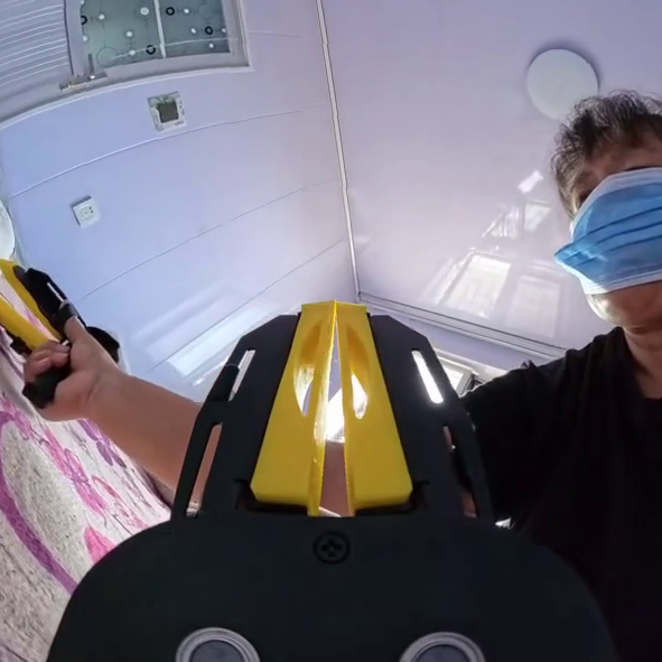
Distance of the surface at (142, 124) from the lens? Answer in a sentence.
The surface at (142, 124) sits about 1.41 m away.
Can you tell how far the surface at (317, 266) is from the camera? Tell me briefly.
Somewhere near 2.99 m.
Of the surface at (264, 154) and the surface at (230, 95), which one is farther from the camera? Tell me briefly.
Looks like the surface at (264, 154).
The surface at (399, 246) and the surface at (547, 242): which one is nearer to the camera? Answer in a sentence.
The surface at (547, 242) is closer.
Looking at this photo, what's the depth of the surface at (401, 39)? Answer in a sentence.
It's about 1.68 m away.
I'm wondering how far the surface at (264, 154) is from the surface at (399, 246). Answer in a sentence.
That's roughly 1.49 m.
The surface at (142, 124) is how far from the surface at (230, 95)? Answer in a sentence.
It's about 0.65 m.
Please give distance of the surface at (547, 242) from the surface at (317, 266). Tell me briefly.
Just about 2.05 m.
